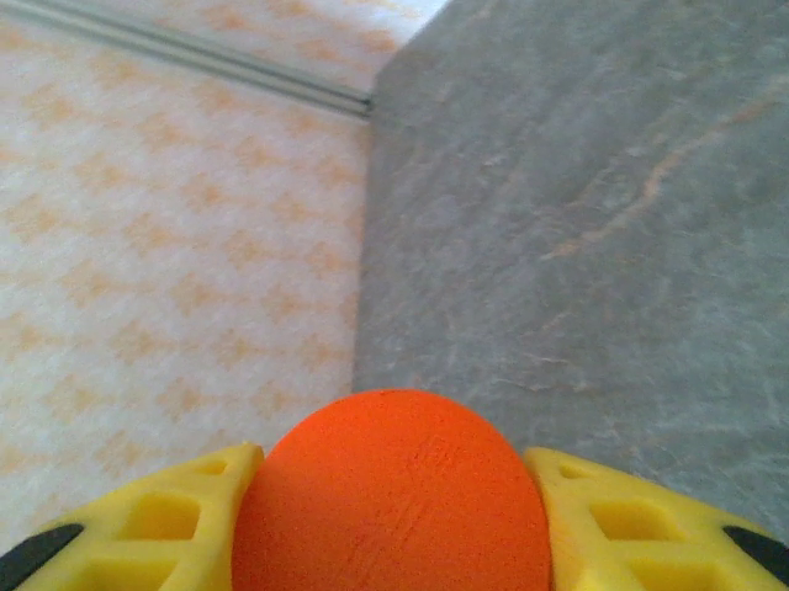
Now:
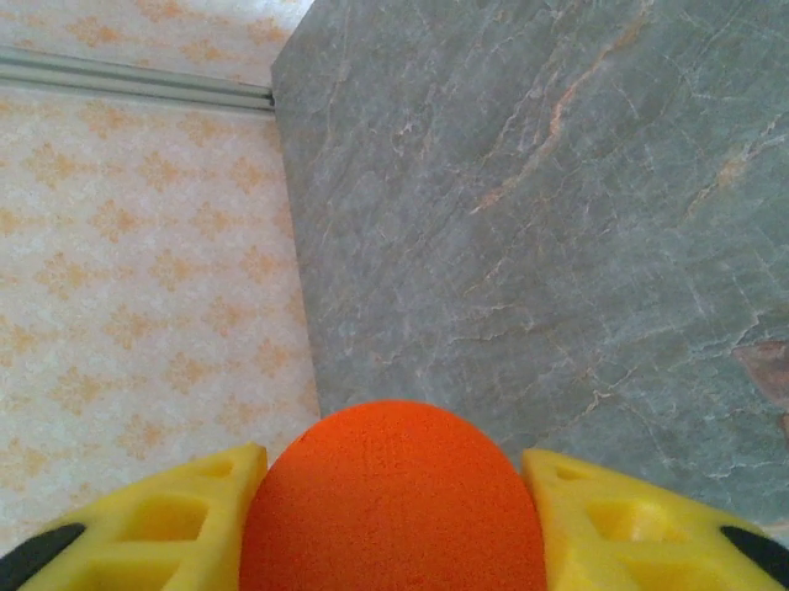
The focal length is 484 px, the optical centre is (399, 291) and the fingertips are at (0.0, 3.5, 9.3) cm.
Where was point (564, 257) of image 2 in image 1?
[630, 326]
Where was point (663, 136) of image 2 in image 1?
[768, 223]
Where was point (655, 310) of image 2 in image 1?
[721, 405]
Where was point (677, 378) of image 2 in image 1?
[731, 484]
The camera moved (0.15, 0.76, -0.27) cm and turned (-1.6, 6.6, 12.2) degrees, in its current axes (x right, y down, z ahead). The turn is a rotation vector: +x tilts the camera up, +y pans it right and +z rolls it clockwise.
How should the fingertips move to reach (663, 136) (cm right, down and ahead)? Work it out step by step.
Same point in image 1: (768, 223)
Lens distortion: small
Corrected for the turn = (768, 223) rotated by (1.6, -6.6, -12.2) degrees = (667, 149)
Shift in y = 149 - 136 = 13 px
Pixels from centre = 149 - 291 = -142 px
Depth = (focal length · move down - pixels from centre · move ahead) / shift = (484 · 0.76 - (-142) · (-0.27)) / 13 = (367.84 - 38.34) / 13 = 329.5 / 13 = 25.3 cm
Right of the camera ≈ 14.0 cm
Down from the camera ≈ -8.3 cm
Offset = (right, down, depth) - fingertips = (14.0, -8.3, 25.3) - (0.0, 3.5, 9.3) = (14.0, -11.8, 16.0) cm
Between the fingers? no
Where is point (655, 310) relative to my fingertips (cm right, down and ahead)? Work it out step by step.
Same point in image 1: (721, 405)
Lens distortion: small
Corrected for the turn = (721, 405) rotated by (1.6, -6.6, -12.2) degrees = (659, 324)
Shift in y = 324 - 310 = 14 px
Pixels from centre = 324 - 291 = 33 px
Depth = (focal length · move down - pixels from centre · move ahead) / shift = (484 · 0.76 - 33 · (-0.27)) / 14 = (367.84 - (-8.91)) / 14 = 376.75 / 14 = 26.9 cm
Right of the camera ≈ 14.4 cm
Down from the camera ≈ 1.1 cm
Offset = (right, down, depth) - fingertips = (14.4, 1.1, 26.9) - (0.0, 3.5, 9.3) = (14.4, -2.4, 17.6) cm
Between the fingers? no
